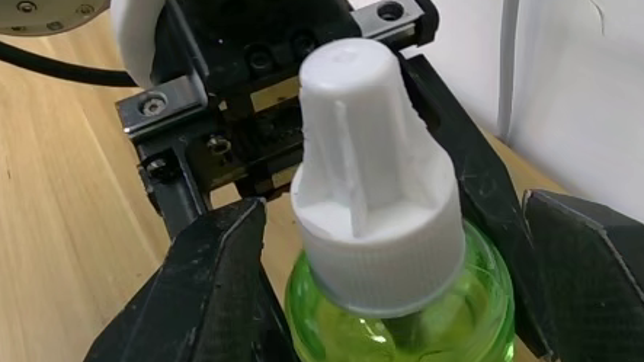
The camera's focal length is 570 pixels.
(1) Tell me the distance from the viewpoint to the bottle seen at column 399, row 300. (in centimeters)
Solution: 9.1 cm
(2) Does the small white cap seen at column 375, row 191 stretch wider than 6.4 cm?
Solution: no
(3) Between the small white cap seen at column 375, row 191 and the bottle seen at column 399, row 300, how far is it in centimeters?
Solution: 2.0 cm
